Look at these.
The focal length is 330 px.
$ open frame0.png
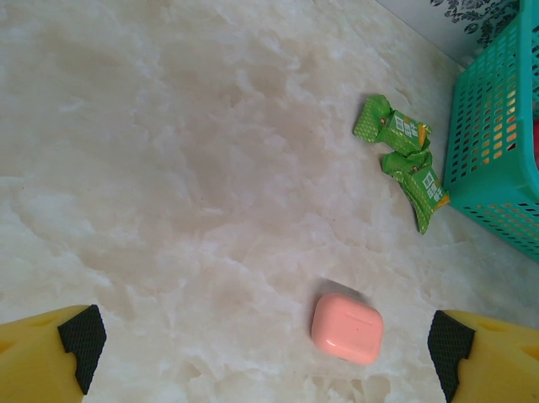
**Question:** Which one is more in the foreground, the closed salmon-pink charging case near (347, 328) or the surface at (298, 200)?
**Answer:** the closed salmon-pink charging case near (347, 328)

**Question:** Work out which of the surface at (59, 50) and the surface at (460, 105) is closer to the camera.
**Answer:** the surface at (59, 50)

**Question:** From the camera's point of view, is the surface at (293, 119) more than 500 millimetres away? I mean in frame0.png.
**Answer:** no

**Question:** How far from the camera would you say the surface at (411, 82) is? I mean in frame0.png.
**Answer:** about 392 millimetres

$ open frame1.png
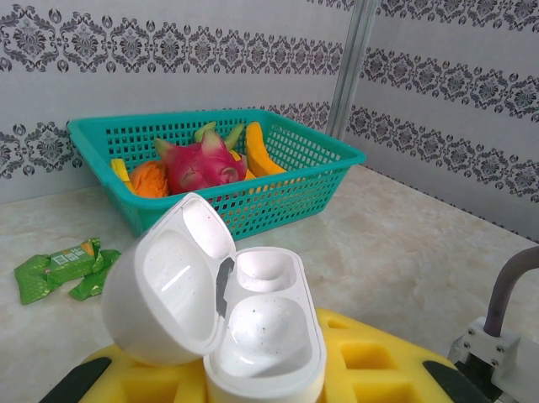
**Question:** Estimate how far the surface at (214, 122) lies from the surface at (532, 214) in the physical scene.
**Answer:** about 601 millimetres

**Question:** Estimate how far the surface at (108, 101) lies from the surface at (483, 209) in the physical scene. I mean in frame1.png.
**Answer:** about 709 millimetres

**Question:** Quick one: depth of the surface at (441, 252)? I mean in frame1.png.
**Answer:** about 479 millimetres

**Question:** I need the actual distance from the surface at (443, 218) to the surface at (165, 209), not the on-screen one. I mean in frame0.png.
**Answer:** about 289 millimetres

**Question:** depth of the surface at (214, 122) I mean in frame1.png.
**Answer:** about 571 millimetres

